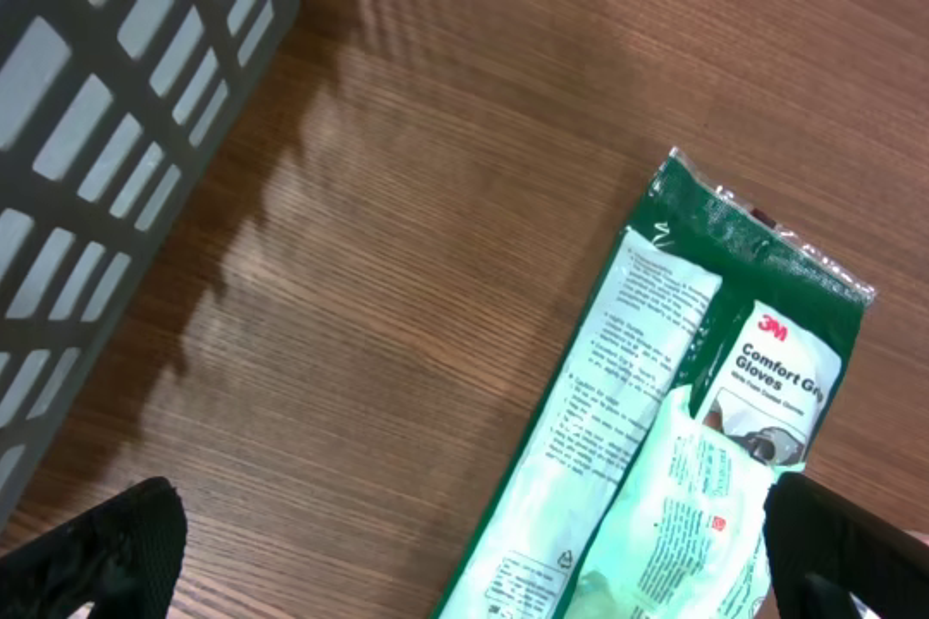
The gripper is lined up with the grid once it moves 9.4 centimeters to the left and 6.1 centimeters up.
To be level with the grid, the gripper must still advance 7.2 centimeters.
